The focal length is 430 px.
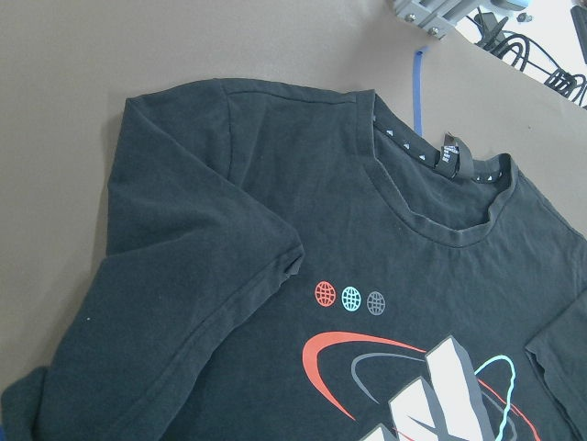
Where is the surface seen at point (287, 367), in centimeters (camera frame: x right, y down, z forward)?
(-0.4, 9.4, 27.8)

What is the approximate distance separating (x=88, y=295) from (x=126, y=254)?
0.090ft

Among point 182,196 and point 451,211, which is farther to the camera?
point 451,211

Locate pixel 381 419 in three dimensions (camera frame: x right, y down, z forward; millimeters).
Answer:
(62, 140, 304)

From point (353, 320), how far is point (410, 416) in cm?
8.5

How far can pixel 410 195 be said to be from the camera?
1.217 ft

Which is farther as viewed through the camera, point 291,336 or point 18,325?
point 291,336

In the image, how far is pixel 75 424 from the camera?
19.9 cm

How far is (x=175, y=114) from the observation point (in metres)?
0.279

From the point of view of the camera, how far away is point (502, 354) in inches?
15.10

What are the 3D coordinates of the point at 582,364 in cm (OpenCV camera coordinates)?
(28.4, 13.9, 41.7)

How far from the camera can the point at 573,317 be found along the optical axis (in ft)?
1.412

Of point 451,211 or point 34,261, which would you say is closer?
point 34,261

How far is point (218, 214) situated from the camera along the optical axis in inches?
10.20

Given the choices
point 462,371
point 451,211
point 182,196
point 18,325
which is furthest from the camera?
point 451,211

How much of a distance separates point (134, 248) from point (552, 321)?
1.320 ft

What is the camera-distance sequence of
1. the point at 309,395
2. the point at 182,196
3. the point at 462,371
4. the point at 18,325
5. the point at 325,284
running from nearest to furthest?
the point at 18,325
the point at 182,196
the point at 309,395
the point at 325,284
the point at 462,371

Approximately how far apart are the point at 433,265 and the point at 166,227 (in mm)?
229

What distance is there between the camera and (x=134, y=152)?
25.8cm

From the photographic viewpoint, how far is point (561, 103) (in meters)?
0.565

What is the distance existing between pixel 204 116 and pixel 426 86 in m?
0.245

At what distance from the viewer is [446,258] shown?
0.374m

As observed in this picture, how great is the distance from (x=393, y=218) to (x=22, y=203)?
0.261m
